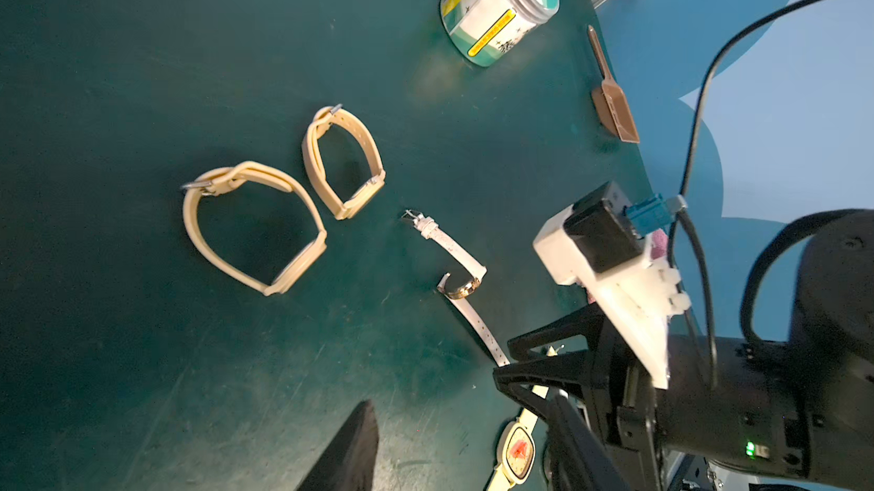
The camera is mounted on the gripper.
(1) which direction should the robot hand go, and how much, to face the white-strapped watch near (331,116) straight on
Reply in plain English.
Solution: In its own frame, the gripper should go toward the white-strapped watch near (331,116) by 8.2 centimetres left and 3.4 centimetres up.
